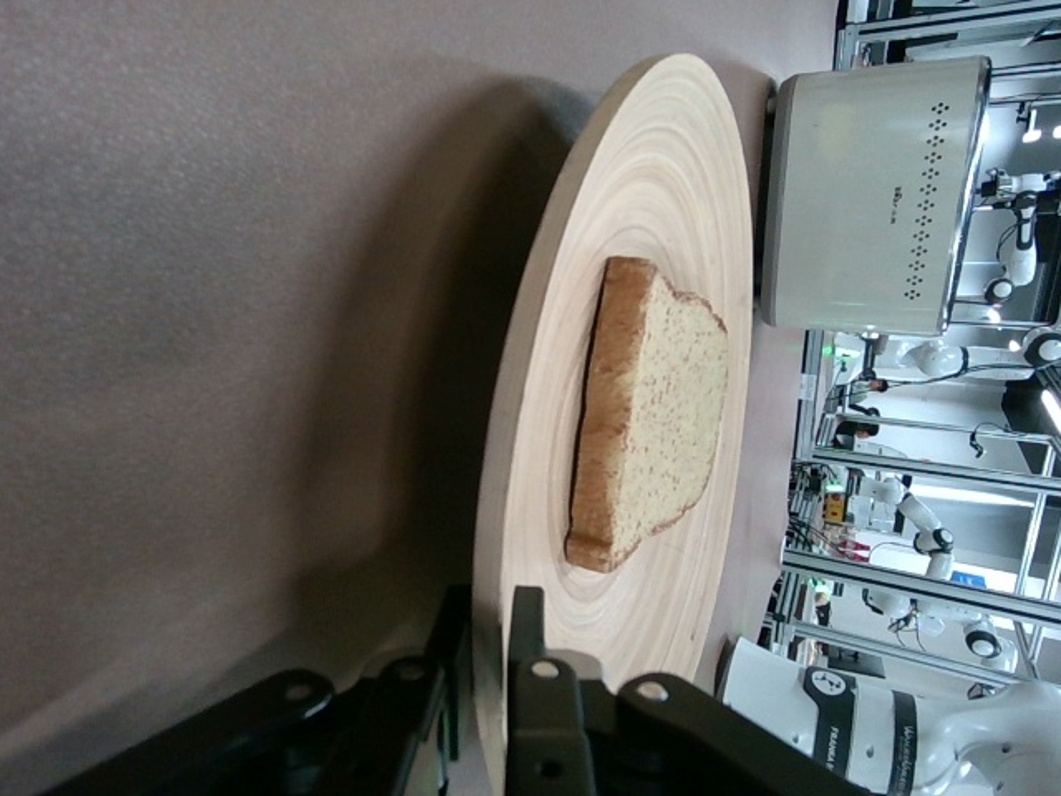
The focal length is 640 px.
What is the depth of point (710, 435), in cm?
34.3
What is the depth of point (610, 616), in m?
0.29
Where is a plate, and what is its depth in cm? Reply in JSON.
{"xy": [662, 183], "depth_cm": 25.7}
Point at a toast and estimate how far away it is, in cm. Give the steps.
Pixel: (655, 415)
Endpoints: (628, 558), (670, 284)
Apparent size = sqrt((670 - 628)**2 + (558 - 284)**2) = 277 px
True size ~ 11.0 cm
Depth = focal length * true size / apparent size = 640 * 11.0 / 277 = 25.4 cm
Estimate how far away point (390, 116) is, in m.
0.16
